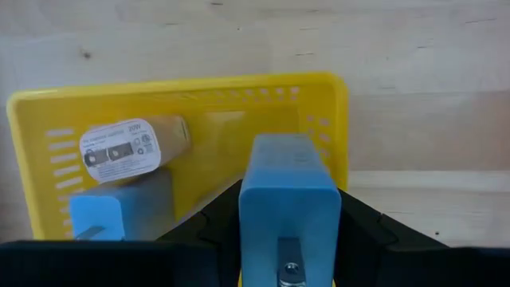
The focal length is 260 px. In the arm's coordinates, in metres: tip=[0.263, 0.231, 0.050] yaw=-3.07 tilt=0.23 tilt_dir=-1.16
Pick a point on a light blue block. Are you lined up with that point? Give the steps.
Light blue block: at (289, 196)
Going straight down, the gripper lands at: (281, 191)
Error right in the picture ≈ 0.002 m
Error up in the picture ≈ 0.010 m
Picture right, in the arm's axes = (cos(yaw), sin(yaw)) = (cos(-3.07), sin(-3.07)) = (-0.997, -0.072)
Picture up, in the arm's axes = (-sin(yaw), cos(yaw)) = (0.072, -0.997)
Move = error right × picture right + error up × picture up = 0.002 × (-0.997, -0.072) + 0.010 × (0.072, -0.997) = (-0.001, -0.010) m
Target = tip + move = (0.263, 0.231) + (-0.001, -0.010) = (0.262, 0.221) m
Distance to move = √((-0.001)² + (-0.010)²) = 0.010 m
Lined up (within 0.02 m)? 0.010 < 0.02, so yes
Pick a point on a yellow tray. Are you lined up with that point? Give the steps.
Yellow tray: at (234, 108)
Going straight down, the gripper lands at: (281, 191)
Error right in the picture ≈ -0.028 m
Error up in the picture ≈ 0.035 m
Picture right, in the arm's axes = (cos(yaw), sin(yaw)) = (cos(-3.07), sin(-3.07)) = (-0.997, -0.072)
Picture up, in the arm's axes = (-sin(yaw), cos(yaw)) = (0.072, -0.997)
Move = error right × picture right + error up × picture up = -0.028 × (-0.997, -0.072) + 0.035 × (0.072, -0.997) = (0.030, -0.033) m
Target = tip + move = (0.263, 0.231) + (0.030, -0.033) = (0.293, 0.198) m
Distance to move = √(0.030² + (-0.033)²) = 0.045 m
Lined up (within 0.02 m)? 0.045 ≥ 0.02, so no
